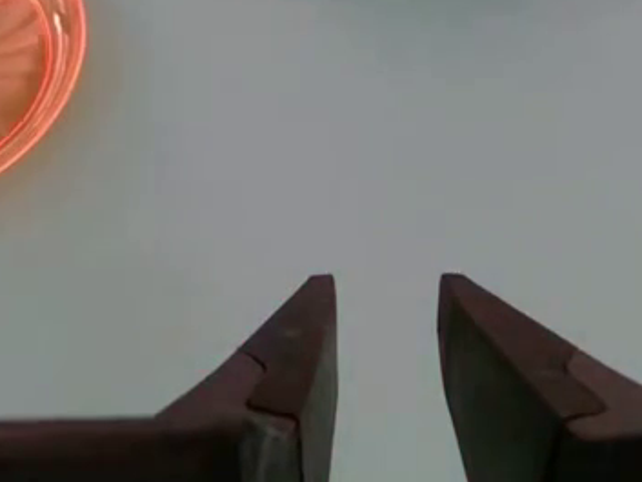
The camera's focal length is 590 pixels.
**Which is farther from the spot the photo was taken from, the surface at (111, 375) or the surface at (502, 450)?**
surface at (111, 375)

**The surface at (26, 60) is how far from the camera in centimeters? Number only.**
25.6

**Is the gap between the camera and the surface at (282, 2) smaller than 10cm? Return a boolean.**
false

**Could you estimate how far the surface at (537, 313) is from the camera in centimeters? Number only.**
25.3

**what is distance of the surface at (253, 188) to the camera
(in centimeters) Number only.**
25.3

